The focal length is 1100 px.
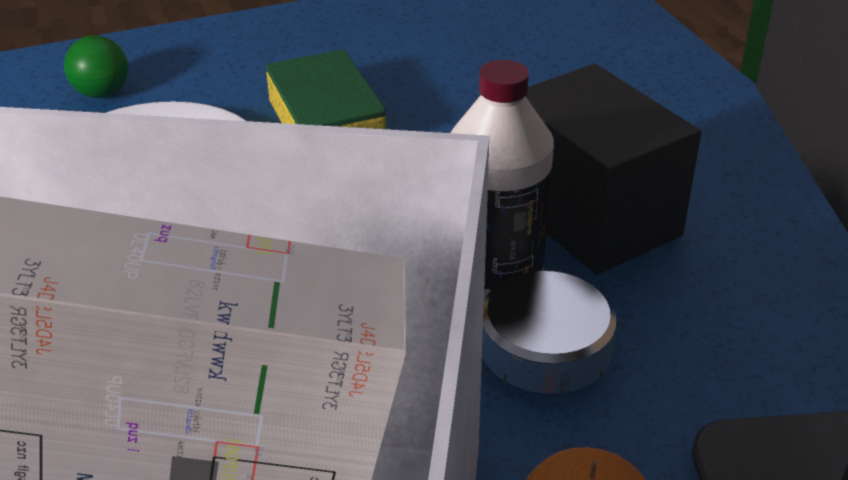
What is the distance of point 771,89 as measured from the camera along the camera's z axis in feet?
2.29

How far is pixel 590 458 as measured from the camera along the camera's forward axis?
556 millimetres

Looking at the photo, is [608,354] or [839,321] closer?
[608,354]

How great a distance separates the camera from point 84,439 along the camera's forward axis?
44.1 centimetres

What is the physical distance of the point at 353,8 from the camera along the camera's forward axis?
1095mm

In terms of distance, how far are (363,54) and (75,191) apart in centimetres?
50.5

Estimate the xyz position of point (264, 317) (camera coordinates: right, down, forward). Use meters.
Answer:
(-0.060, 0.029, 0.414)

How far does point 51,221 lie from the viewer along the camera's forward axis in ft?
1.42

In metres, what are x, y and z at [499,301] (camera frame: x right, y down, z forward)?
(0.048, 0.039, 0.697)

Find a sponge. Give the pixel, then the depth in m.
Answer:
[323, 92], 0.898 m

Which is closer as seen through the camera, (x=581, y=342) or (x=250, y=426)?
(x=250, y=426)

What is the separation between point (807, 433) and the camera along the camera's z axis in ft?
2.10

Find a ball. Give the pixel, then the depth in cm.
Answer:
[96, 66], 92.7 cm

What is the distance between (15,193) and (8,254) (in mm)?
159

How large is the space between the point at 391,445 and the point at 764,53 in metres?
0.34

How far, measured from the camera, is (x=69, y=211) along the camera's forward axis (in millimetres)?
439

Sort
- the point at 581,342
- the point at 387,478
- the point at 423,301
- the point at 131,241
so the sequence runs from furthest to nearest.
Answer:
1. the point at 581,342
2. the point at 387,478
3. the point at 423,301
4. the point at 131,241

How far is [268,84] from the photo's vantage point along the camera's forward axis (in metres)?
0.94

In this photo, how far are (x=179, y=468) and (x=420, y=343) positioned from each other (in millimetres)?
174
